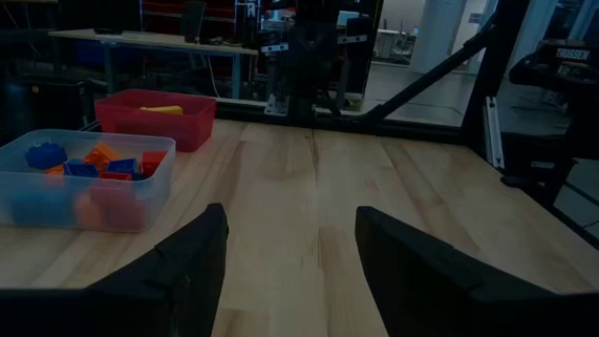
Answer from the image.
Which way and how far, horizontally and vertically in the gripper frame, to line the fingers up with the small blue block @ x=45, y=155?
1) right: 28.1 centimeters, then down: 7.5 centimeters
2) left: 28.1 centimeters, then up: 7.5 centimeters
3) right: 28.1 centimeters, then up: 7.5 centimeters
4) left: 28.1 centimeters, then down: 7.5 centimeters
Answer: 4)
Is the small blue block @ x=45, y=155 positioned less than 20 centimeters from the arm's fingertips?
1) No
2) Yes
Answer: 1)
